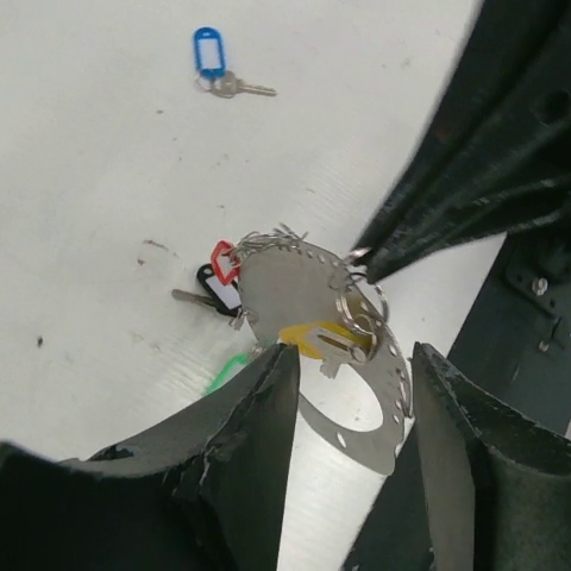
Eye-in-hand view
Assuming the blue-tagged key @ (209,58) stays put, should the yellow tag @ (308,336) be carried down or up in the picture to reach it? up
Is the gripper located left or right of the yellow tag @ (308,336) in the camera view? right
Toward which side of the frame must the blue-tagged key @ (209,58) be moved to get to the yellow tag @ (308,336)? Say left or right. right
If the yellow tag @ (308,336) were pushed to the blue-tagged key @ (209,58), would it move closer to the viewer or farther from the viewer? farther
